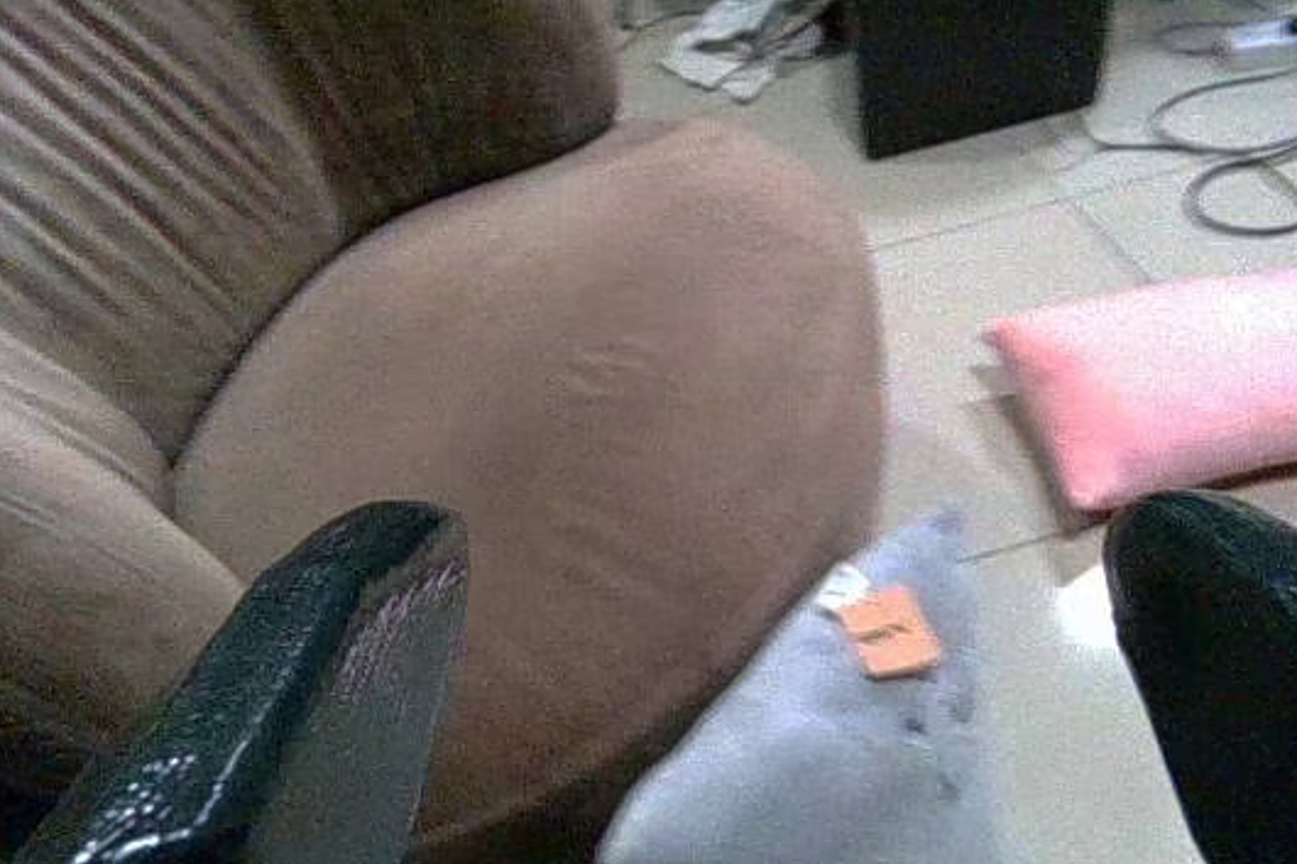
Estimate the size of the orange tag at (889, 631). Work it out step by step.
Actual size ≈ 4.6 cm
Endpoints: (872, 596), (911, 675)
Apparent size = √((911 − 872)² + (675 − 596)²) = 88 px
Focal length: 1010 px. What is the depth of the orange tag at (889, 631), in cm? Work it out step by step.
Depth = focal length × actual size / apparent size = 1010 × 4.6 / 88 = 52.8 cm
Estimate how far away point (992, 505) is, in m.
1.028
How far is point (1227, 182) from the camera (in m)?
1.345
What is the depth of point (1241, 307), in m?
1.024
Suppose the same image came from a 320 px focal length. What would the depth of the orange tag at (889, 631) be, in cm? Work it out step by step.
Depth = focal length × actual size / apparent size = 320 × 4.6 / 88 = 16.7 cm
